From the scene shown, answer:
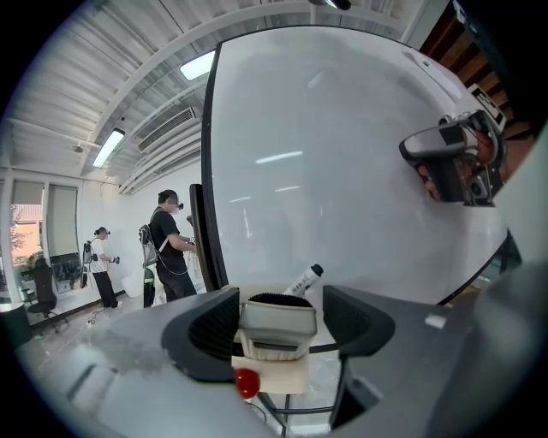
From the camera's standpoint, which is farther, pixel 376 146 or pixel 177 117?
pixel 177 117

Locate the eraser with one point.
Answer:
[276, 324]

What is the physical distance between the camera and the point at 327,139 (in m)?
0.184

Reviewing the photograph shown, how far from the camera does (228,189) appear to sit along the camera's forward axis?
194mm

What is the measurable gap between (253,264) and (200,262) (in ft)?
0.284

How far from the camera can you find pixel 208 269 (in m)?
0.188

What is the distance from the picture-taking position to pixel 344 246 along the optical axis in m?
0.188

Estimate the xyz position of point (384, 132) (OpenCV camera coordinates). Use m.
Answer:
(0.192, -0.162, 0.167)

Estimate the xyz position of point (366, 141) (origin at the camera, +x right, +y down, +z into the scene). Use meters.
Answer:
(0.152, -0.137, 0.175)

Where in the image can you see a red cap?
(246, 384)

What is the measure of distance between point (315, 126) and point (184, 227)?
7.443 ft

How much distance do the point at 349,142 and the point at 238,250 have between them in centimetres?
25.4

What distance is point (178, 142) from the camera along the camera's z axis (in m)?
1.416

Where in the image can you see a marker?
(301,281)

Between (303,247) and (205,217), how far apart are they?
16.2 centimetres

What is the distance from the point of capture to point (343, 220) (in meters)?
0.187

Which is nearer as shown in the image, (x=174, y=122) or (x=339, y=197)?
(x=339, y=197)

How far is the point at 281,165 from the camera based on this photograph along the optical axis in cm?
19.1

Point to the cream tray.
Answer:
[272, 377]

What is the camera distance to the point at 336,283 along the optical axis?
0.190 m

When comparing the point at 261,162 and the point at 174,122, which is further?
the point at 174,122
